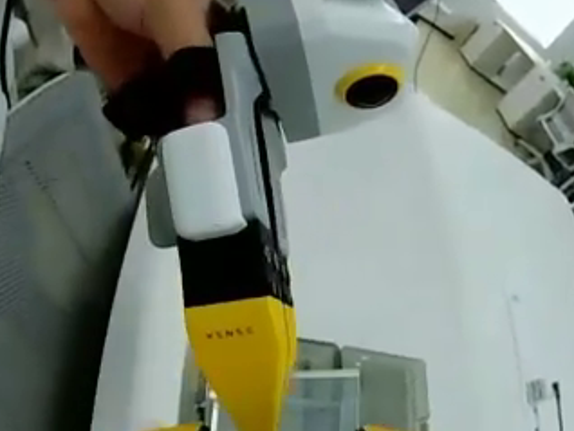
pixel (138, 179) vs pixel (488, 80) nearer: pixel (138, 179)
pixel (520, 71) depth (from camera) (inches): 152.8
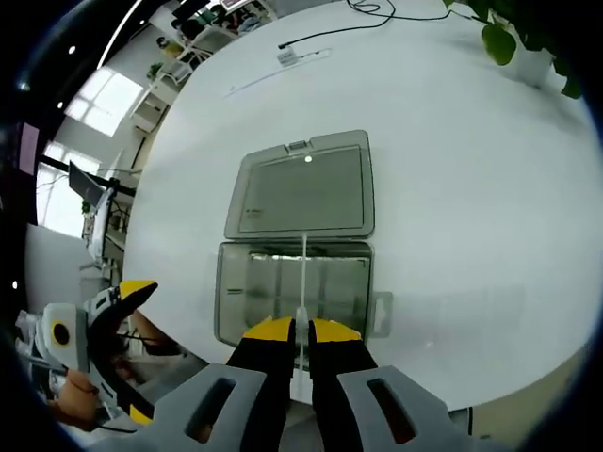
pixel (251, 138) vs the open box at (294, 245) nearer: open box at (294, 245)
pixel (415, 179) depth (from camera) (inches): 7.2
